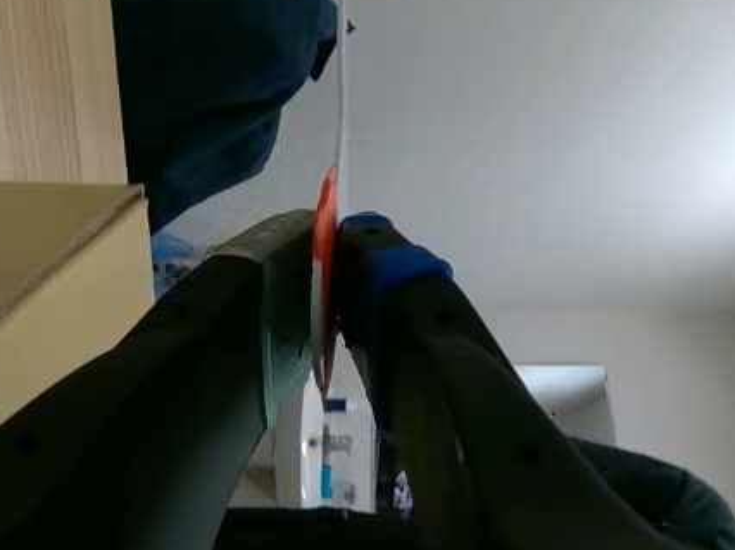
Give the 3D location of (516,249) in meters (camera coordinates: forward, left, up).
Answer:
(2.057, -0.457, 0.080)

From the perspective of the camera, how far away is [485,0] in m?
1.127

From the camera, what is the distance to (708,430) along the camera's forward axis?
2.373 meters

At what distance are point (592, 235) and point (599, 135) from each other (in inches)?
20.57

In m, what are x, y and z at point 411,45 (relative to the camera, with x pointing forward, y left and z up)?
(1.248, -0.083, 0.435)

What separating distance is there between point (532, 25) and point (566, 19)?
0.201ft

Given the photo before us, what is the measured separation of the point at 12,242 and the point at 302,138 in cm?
141.8

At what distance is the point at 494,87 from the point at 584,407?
1675 millimetres

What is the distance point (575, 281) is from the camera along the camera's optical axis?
2.280 m

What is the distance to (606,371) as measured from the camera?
2.456m

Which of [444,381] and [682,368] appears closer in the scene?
[444,381]

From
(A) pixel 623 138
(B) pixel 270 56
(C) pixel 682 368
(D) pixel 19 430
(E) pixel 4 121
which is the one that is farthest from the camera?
(C) pixel 682 368

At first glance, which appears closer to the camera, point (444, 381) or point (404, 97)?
point (444, 381)

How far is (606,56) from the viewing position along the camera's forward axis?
4.080 feet

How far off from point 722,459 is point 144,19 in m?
2.469

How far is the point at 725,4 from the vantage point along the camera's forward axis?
109.7 cm

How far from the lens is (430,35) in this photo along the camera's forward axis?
1.219 metres

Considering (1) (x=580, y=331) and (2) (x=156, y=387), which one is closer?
(2) (x=156, y=387)

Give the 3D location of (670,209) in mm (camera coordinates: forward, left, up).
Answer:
(1780, -819, 177)

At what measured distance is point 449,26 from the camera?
1.191 metres

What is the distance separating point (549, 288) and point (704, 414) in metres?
0.725

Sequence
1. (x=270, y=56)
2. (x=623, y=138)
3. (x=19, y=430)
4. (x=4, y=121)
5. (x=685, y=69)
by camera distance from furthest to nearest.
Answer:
1. (x=623, y=138)
2. (x=685, y=69)
3. (x=270, y=56)
4. (x=4, y=121)
5. (x=19, y=430)

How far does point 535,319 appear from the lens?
2527mm
